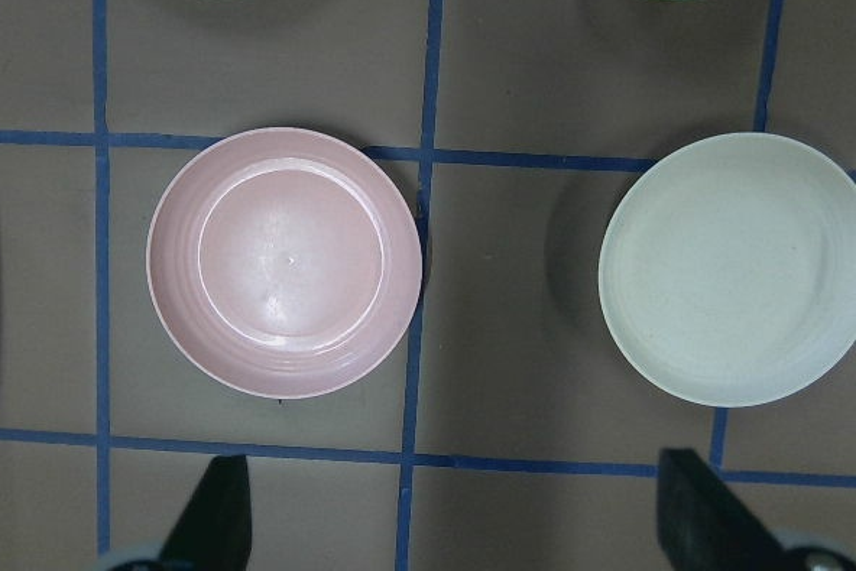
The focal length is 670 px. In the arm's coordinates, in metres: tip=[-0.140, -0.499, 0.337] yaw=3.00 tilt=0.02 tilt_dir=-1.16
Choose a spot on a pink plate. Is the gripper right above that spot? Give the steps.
Pink plate: at (282, 262)
Where the gripper would land: (421, 259)
Error right in the image ~ -0.106 m
Error up in the image ~ -0.003 m
Image right, in the arm's axes = (cos(yaw), sin(yaw)) = (cos(3.00), sin(3.00)) = (-0.990, 0.141)
Image up, in the arm's axes = (-sin(yaw), cos(yaw)) = (-0.141, -0.990)
Move = error right * image right + error up * image up = -0.106 * (-0.990, 0.141) + (-0.003) * (-0.141, -0.990) = (0.105, -0.012) m
Goal = tip + move = (-0.140, -0.499) + (0.105, -0.012) = (-0.035, -0.511) m
Distance to move = sqrt(0.105**2 + (-0.012)**2) = 0.106 m
Lined up (within 0.02 m)? 0.106 >= 0.02, so no
